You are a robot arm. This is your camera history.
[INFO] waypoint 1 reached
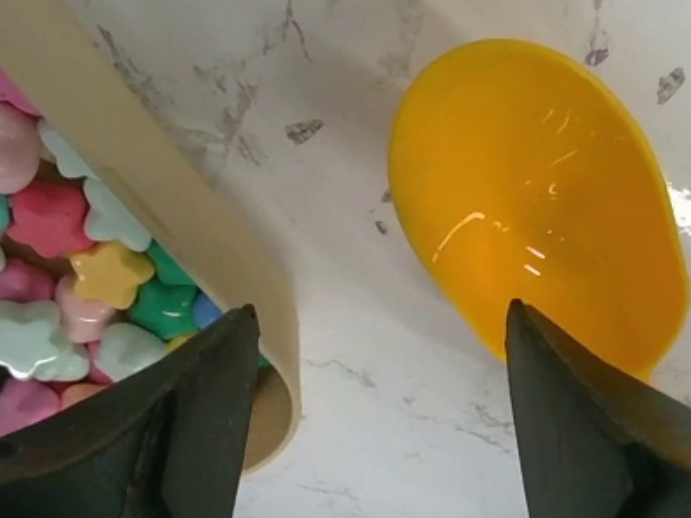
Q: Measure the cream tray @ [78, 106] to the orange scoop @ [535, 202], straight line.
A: about 12.2 cm
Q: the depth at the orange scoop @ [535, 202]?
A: about 19.6 cm
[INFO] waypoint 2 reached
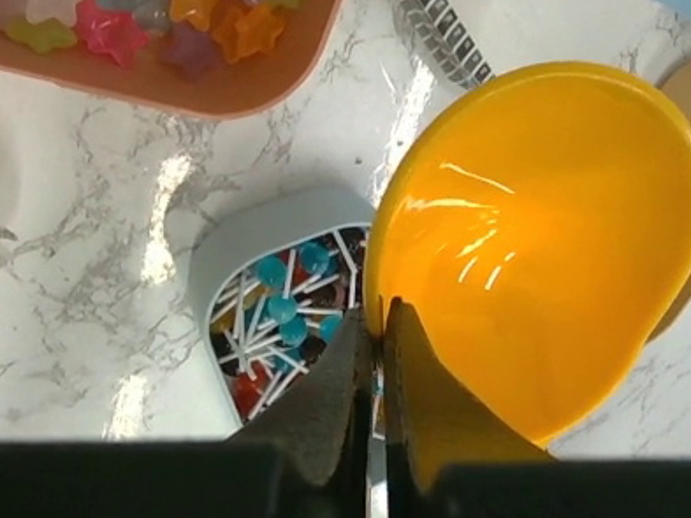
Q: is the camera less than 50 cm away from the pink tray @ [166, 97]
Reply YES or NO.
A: YES
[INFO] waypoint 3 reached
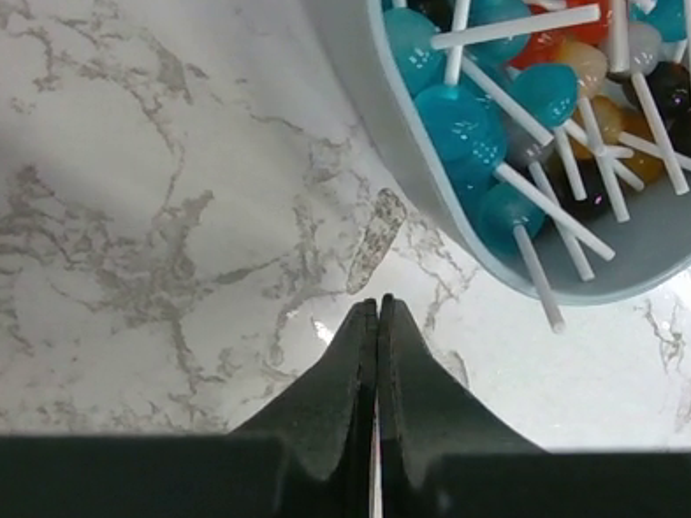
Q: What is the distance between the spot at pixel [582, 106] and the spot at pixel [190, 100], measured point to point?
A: about 8.2 cm
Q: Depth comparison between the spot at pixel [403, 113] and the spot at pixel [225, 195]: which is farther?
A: the spot at pixel [225, 195]
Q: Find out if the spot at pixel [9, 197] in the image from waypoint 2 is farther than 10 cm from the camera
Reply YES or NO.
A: YES
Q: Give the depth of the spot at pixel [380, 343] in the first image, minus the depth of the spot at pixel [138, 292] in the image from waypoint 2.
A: -7.7 cm
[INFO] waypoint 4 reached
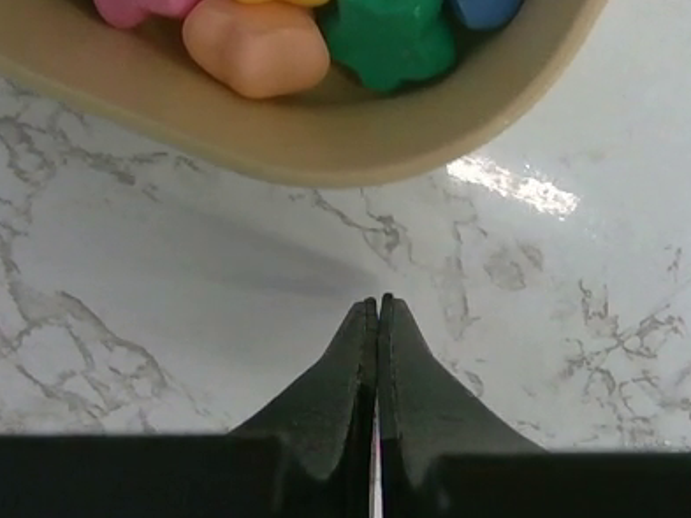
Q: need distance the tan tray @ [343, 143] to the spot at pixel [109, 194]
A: about 6.3 cm
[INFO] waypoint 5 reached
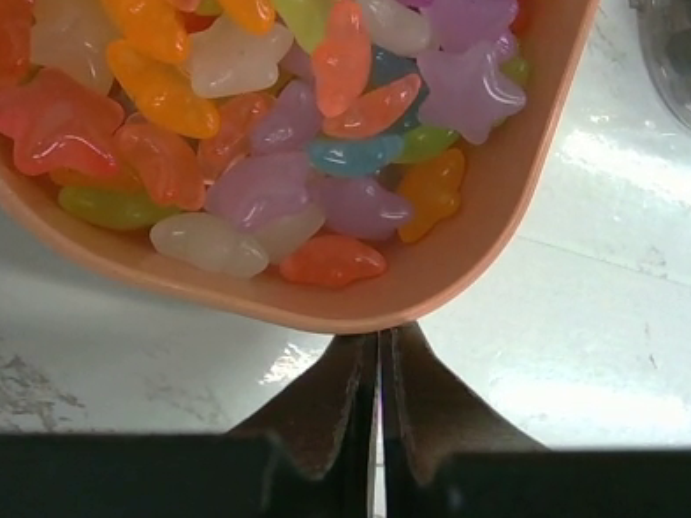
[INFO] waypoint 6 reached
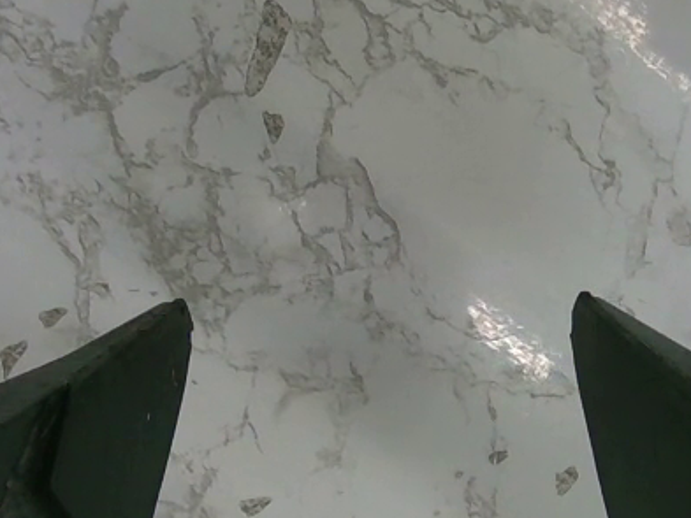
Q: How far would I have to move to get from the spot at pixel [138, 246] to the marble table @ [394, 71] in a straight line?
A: about 9.3 cm
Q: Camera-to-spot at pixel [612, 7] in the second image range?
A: about 33.1 cm
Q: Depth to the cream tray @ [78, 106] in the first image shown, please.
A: about 14.9 cm
